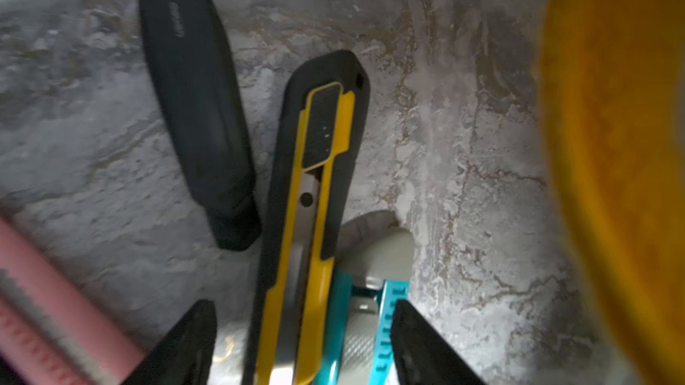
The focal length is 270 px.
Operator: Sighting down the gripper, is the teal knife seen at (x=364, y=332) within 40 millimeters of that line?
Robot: Yes
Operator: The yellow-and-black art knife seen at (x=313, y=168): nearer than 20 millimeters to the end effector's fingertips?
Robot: No
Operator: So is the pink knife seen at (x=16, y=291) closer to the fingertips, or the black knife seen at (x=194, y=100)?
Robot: The black knife
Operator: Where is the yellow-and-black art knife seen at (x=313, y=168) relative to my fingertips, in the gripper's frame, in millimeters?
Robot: Right by 3 millimeters, up by 39 millimeters, forward by 31 millimeters
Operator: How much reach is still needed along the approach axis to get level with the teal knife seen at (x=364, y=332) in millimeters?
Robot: 6 millimeters
